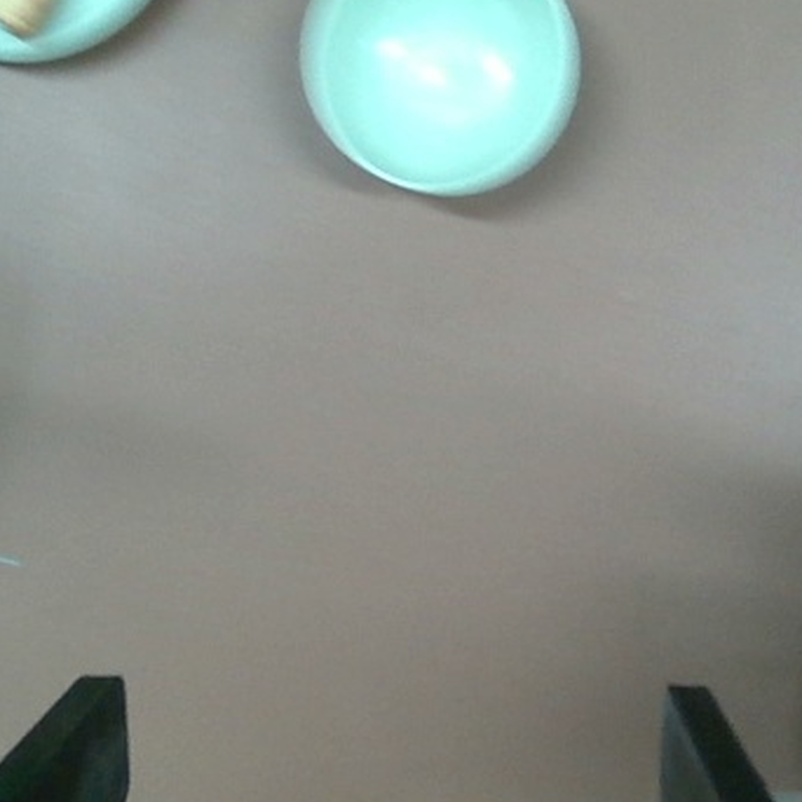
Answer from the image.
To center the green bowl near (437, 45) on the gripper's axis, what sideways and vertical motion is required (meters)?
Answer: right 0.001, up 0.223
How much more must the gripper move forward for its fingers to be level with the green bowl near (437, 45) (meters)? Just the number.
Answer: 0.361
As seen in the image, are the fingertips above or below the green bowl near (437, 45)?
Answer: below
